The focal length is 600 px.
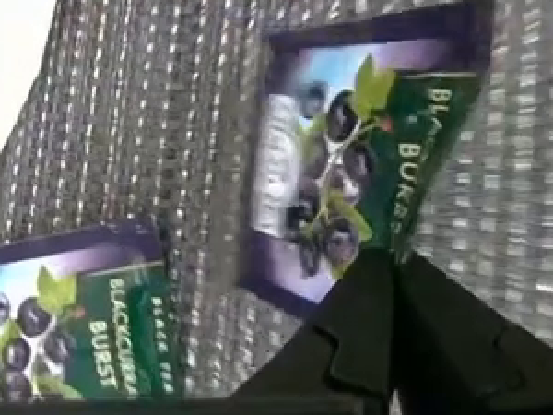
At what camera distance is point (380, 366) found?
0.07 metres

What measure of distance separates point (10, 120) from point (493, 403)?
158 mm

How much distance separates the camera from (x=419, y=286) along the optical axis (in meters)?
0.09

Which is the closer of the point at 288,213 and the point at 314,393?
the point at 314,393

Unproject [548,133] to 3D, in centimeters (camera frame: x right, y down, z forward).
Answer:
(6.6, -1.8, 13.8)

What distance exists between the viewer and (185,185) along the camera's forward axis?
0.16m

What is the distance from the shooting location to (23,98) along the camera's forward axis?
17.4 centimetres

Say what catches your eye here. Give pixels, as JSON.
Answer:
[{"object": "glossy printed foil sachet", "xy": [356, 154]}]

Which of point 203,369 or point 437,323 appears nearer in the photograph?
point 437,323

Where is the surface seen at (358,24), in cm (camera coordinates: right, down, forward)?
(2.1, -4.7, 14.9)

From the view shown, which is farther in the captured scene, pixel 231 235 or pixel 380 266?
pixel 231 235

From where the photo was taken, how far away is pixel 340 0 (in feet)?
0.50

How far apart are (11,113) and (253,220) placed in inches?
3.03

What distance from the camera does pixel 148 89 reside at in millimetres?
166

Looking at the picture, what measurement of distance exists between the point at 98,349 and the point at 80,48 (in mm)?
83

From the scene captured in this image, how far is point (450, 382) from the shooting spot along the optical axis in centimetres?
6.6

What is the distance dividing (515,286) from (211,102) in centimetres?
9.1

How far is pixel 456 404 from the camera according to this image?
65 mm
